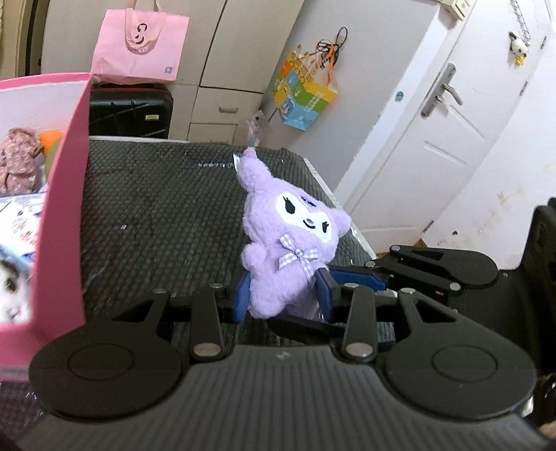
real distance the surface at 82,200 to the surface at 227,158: 8.6 inches
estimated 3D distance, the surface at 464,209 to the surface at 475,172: 9.3 inches
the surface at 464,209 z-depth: 51.0 inches
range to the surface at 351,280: 7.1 inches
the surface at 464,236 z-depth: 51.3 inches
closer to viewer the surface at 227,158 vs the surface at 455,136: the surface at 227,158
